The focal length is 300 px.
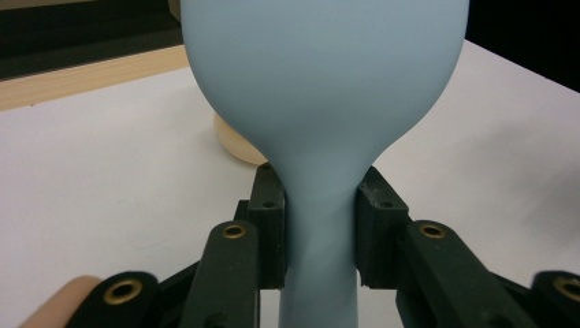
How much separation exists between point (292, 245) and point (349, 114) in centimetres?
4.2

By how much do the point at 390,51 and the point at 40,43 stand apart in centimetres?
215.2

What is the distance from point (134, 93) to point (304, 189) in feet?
1.01

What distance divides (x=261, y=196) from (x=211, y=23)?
45 millimetres

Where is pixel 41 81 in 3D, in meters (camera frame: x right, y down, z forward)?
(-0.303, -0.101, 0.359)

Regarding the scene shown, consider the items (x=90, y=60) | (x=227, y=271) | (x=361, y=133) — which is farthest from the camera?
(x=90, y=60)

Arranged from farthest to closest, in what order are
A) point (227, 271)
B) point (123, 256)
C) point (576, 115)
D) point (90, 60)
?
1. point (90, 60)
2. point (576, 115)
3. point (123, 256)
4. point (227, 271)

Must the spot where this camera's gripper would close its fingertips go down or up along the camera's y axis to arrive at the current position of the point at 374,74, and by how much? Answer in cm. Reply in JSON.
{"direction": "up", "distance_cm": 2.9}

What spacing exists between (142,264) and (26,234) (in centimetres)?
8.6

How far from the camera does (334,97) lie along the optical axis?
2.85 inches

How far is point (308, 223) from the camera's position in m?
0.09

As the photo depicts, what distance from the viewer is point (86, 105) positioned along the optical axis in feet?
1.00

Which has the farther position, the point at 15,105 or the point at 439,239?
the point at 15,105

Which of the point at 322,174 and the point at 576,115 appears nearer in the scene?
the point at 322,174

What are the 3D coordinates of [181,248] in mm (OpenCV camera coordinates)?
(-77, 60, 211)

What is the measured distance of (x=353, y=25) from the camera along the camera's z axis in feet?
0.21

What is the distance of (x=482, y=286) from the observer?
5.3cm

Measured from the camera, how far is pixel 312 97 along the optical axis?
7.3cm

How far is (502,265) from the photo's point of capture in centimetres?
22.6

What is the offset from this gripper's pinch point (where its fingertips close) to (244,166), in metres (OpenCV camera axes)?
(-0.051, -0.006, 0.156)

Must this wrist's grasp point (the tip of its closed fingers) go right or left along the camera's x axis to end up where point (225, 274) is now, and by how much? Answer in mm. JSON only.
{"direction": "left", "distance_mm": 22}

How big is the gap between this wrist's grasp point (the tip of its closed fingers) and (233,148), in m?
0.16

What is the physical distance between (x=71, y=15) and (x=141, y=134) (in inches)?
86.00

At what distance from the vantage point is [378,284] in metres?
0.08

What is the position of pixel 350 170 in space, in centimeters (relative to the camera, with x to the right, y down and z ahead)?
(1.7, 0.2, 8.5)

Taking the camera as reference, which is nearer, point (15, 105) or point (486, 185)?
point (486, 185)

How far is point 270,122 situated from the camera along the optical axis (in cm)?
7.8
